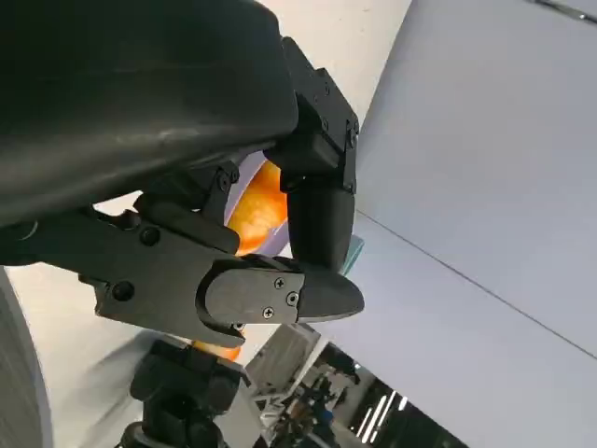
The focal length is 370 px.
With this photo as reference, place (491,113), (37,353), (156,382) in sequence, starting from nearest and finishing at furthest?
(37,353), (156,382), (491,113)

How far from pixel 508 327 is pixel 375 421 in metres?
2.863

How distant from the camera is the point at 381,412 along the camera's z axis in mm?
2989

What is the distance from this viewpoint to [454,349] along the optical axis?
64.1 centimetres

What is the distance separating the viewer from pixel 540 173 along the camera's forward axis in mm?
457

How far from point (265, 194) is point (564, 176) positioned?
37.5 centimetres

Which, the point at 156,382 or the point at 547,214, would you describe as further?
the point at 547,214

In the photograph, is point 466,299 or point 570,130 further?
point 466,299

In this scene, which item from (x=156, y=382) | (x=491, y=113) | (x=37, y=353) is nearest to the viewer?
(x=37, y=353)

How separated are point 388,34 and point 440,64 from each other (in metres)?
0.079

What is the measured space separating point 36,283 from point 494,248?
53.8cm

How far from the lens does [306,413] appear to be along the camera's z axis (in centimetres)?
207.2

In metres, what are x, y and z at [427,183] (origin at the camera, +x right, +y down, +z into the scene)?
(0.188, -0.064, 0.556)

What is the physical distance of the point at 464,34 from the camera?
0.447m

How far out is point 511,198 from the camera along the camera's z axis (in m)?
0.489

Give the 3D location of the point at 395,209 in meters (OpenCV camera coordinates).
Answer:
(0.153, -0.026, 0.609)

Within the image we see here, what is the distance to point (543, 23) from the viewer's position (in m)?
0.398

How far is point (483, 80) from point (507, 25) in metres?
0.063

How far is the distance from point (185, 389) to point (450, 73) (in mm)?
482

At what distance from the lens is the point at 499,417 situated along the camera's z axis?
63.6 centimetres

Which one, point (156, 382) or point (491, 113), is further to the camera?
point (491, 113)

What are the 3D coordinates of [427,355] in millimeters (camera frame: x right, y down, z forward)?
(232, 243, 684)

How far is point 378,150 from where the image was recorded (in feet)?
1.919
